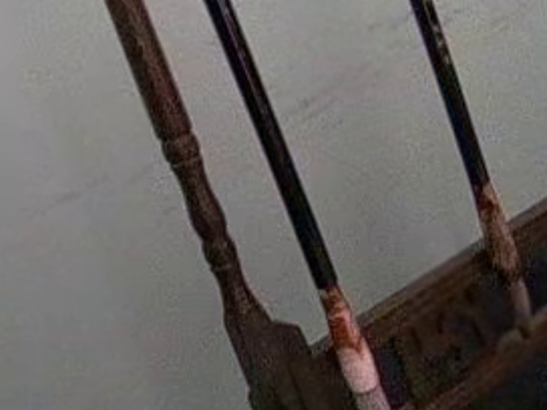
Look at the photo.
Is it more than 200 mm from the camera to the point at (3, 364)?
Yes.
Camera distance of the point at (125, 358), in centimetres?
43.8
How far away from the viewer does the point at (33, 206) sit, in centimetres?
40.1
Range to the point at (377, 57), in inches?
19.1
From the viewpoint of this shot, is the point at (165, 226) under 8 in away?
No.
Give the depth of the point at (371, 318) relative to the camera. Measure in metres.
0.328
